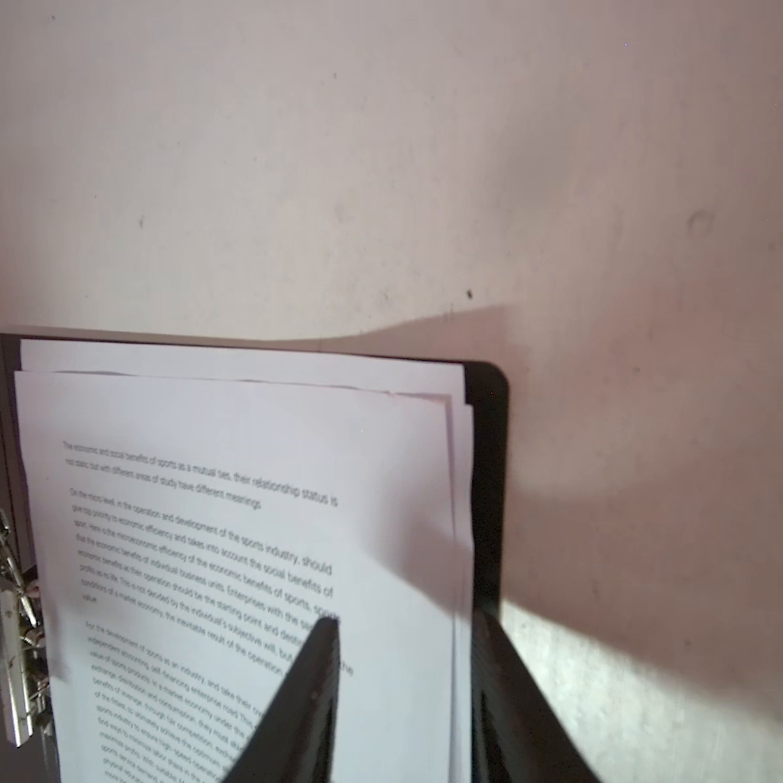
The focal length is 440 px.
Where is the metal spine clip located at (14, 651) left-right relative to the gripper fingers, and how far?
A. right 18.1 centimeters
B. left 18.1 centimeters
B
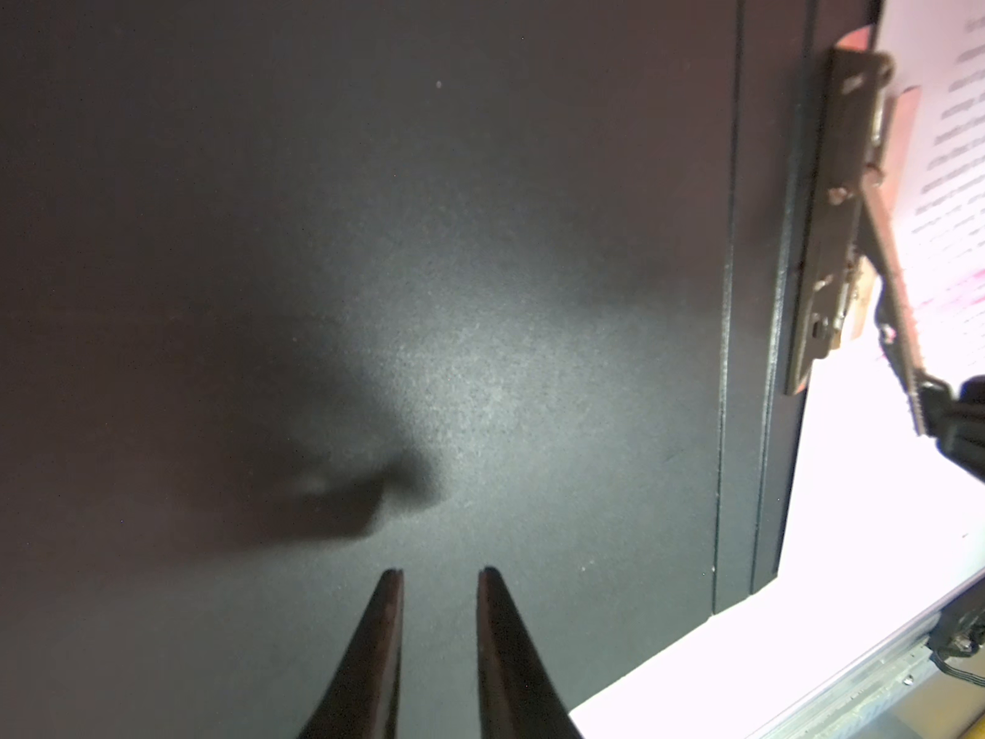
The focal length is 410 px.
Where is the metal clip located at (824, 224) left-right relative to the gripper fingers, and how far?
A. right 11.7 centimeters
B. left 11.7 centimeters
A
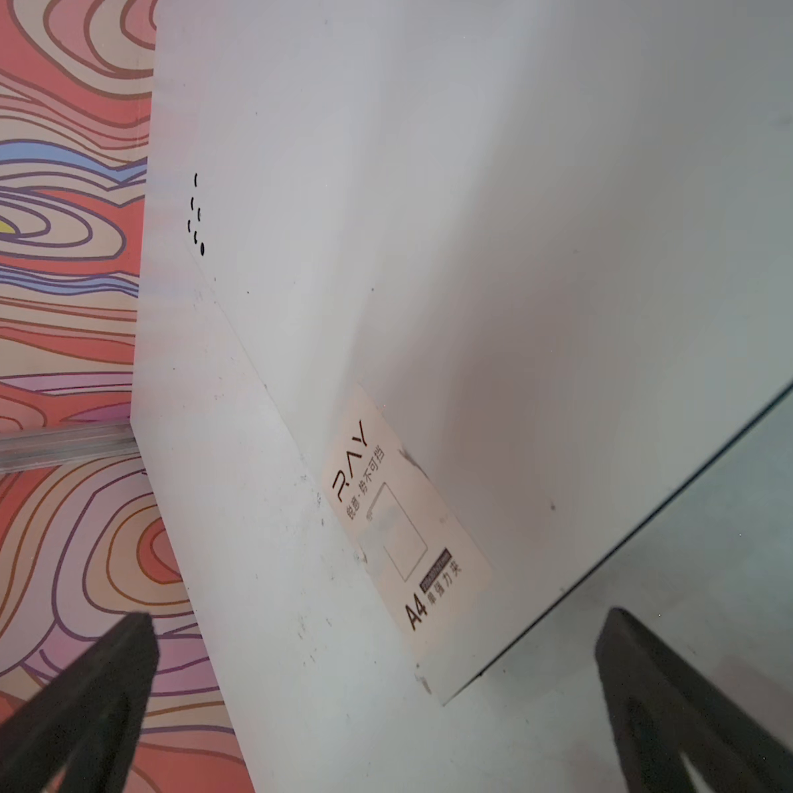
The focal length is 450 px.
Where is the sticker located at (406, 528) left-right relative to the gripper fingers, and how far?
right 1.8 centimeters
